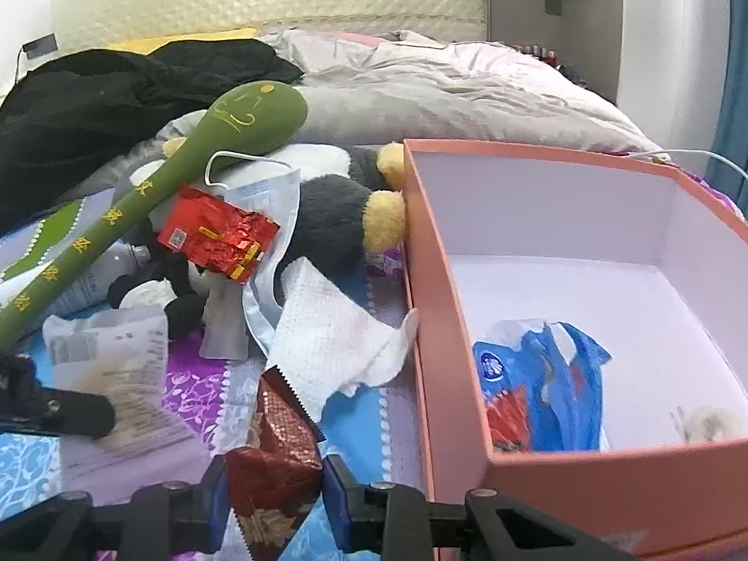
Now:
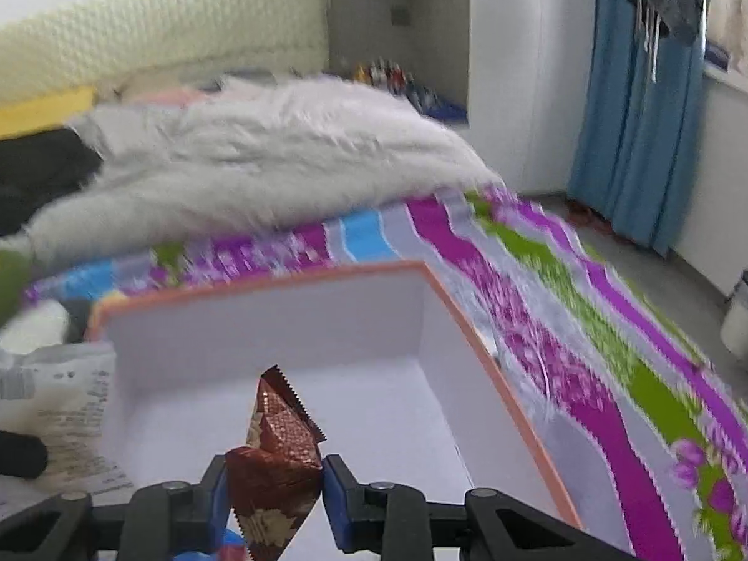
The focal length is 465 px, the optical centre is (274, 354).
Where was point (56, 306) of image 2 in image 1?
[331, 147]
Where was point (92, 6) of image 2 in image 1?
out of view
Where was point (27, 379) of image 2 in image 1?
moved
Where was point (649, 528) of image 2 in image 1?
out of view
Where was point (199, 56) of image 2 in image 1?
[363, 13]
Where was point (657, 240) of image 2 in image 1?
out of view
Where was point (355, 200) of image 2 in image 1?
[567, 139]
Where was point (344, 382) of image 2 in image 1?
[606, 272]
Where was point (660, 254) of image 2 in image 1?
out of view
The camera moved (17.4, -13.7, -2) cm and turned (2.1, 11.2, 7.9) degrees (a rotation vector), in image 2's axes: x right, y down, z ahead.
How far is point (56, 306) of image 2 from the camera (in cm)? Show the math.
In image 1: (331, 147)
Lens distortion: too large to triangulate
Depth ≈ 44.7 cm
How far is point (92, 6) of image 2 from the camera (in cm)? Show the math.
In image 1: out of view, so can't triangulate
Depth ≈ 131.0 cm
